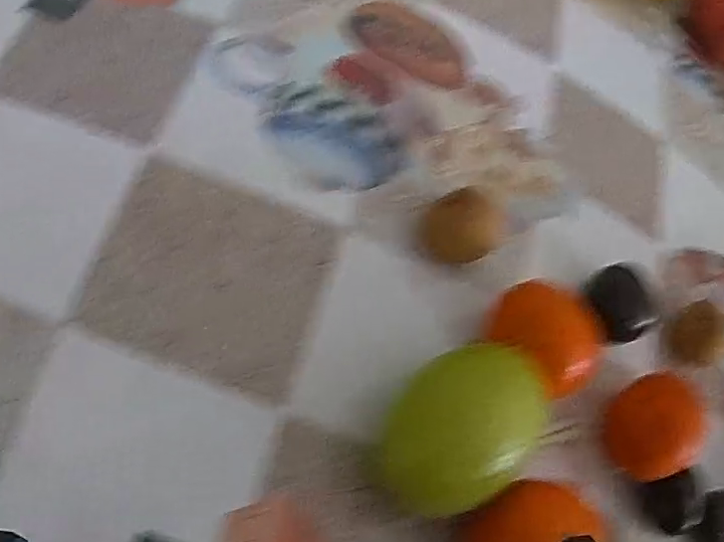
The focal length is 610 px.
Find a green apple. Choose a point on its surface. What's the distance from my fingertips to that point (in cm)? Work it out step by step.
Where the fingertips would meet: pixel (283, 516), depth ≈ 13.1 cm
Green apple: pixel (465, 422), depth ≈ 14.6 cm
Forward = object depth − fingertip depth = 14.6 − 13.1 = 1.5 cm
Right of the fingertips ≈ 4.5 cm
Down from the fingertips ≈ -1.9 cm
Straight-line distance = √(forward² + right² + down²) = √(1.5² + 4.5² + (-1.9)²) = 5.1 cm
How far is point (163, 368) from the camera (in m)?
0.165
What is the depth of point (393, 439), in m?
0.152
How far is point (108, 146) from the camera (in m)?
0.176
